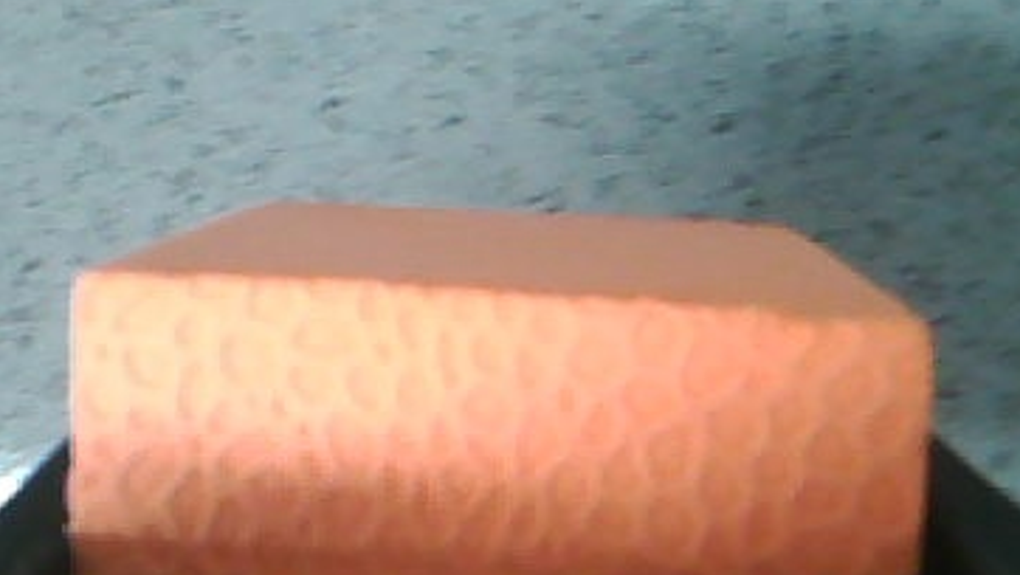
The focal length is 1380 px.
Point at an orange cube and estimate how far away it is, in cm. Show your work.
Pixel: (486, 522)
Edge pixels: (71, 519), (919, 529)
Size in pixels = √((919 - 71)² + (529 - 519)²) = 848 px
True size ≈ 5.4 cm
Distance from the camera = focal length · true size / size in pixels = 1380 · 5.4 / 848 = 8.8 cm
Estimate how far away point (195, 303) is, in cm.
9.1
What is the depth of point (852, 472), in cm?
8.8
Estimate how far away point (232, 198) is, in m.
0.27
